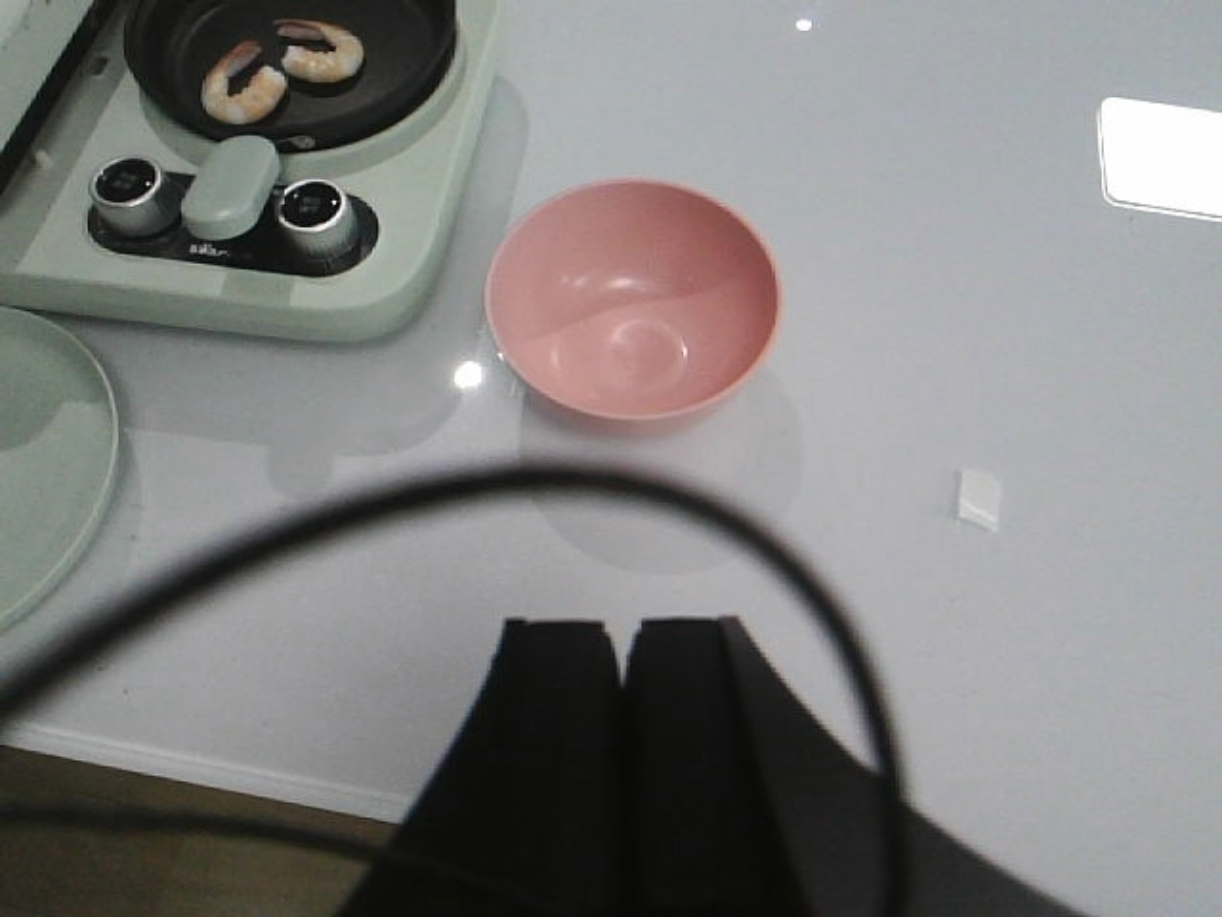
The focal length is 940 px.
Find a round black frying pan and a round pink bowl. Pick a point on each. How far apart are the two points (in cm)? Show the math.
Round black frying pan: pixel (176, 39), depth ≈ 49.7 cm
Round pink bowl: pixel (634, 295), depth ≈ 47.7 cm
Gap in the image plane ≈ 27.6 cm
Depth gap = 49.7 - 47.7 = 2.0 cm
Straight-line distance = √(gap in the image plane² + depth gap²) = √(27.6² + 2.0²) = 27.7 cm
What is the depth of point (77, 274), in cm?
42.4
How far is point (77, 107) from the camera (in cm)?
47.3
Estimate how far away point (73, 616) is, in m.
0.410
